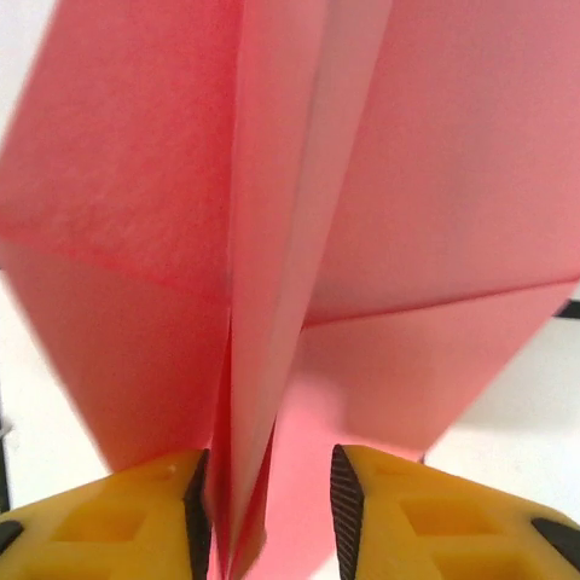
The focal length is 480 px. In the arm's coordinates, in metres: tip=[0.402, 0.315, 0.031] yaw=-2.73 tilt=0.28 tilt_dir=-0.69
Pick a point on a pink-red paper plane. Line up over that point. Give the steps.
Pink-red paper plane: at (286, 181)
Where the gripper would land: (278, 441)
Gap right in the picture ~ 0.002 m
Gap up in the picture ~ 0.056 m
Picture right, in the arm's axes = (cos(yaw), sin(yaw)) = (cos(-2.73), sin(-2.73)) = (-0.916, -0.400)
Picture up, in the arm's axes = (-sin(yaw), cos(yaw)) = (0.400, -0.916)
Move = gap right * picture right + gap up * picture up = 0.002 * (-0.916, -0.400) + 0.056 * (0.400, -0.916) = (0.021, -0.052) m
New position = tip + move = (0.402, 0.315) + (0.021, -0.052) = (0.423, 0.263) m
Length of the move = sqrt(0.021**2 + (-0.052)**2) = 0.056 m
Lined up before the move (within 0.02 m)? 0.056 >= 0.02, so no
